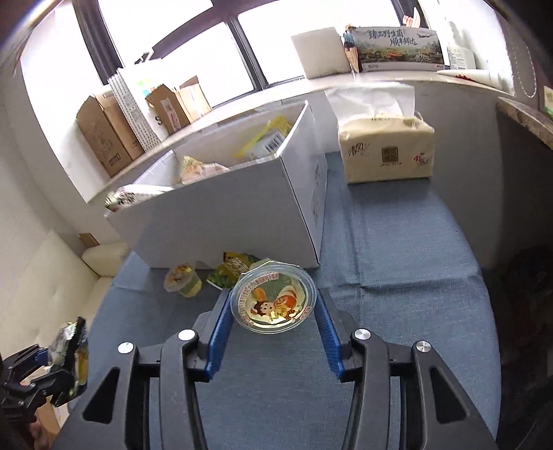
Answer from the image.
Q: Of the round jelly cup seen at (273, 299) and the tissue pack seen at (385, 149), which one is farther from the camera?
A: The tissue pack is further.
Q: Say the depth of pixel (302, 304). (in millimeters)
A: Around 113 millimeters.
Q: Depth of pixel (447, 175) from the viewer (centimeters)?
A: Looks like 25.1 centimeters.
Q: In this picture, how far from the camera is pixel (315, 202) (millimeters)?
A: Pixel (315, 202) sits about 216 millimeters away.
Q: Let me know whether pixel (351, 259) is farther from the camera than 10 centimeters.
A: Yep
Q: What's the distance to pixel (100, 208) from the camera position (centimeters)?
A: I'd say 66.6 centimeters.
